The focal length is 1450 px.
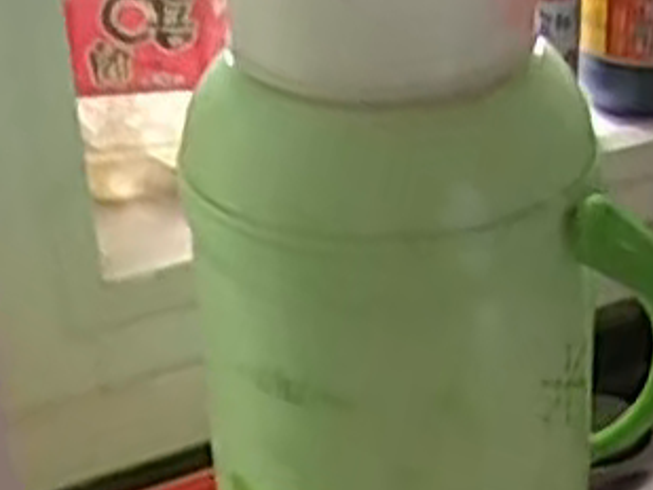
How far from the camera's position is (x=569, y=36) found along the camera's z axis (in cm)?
84.6

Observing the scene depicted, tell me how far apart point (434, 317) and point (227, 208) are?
7.8 cm

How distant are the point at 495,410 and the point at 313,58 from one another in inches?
5.56

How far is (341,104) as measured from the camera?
47.5 cm

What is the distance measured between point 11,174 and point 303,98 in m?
0.276

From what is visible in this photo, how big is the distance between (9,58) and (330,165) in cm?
26.0

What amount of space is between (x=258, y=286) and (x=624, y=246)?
130 mm

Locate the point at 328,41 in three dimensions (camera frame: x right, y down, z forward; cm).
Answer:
(0.1, -6.4, 46.7)

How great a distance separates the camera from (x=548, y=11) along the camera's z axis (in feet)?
2.717

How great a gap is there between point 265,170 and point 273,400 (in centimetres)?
8.8

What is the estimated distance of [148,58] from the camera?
2.546ft

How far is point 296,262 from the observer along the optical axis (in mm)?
483

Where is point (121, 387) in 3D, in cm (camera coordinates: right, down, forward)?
(-10.4, 7.4, 76.2)

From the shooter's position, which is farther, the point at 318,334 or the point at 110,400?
the point at 110,400

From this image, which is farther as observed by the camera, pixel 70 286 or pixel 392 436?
pixel 70 286

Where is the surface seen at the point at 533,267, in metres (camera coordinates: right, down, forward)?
(0.071, 0.007, 0.492)

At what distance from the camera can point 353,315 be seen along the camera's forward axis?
48.5 cm

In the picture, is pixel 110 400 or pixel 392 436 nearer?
pixel 392 436

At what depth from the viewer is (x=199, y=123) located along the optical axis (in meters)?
0.503

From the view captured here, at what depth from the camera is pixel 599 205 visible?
49.4cm

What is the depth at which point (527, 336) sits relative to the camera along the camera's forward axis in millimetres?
503
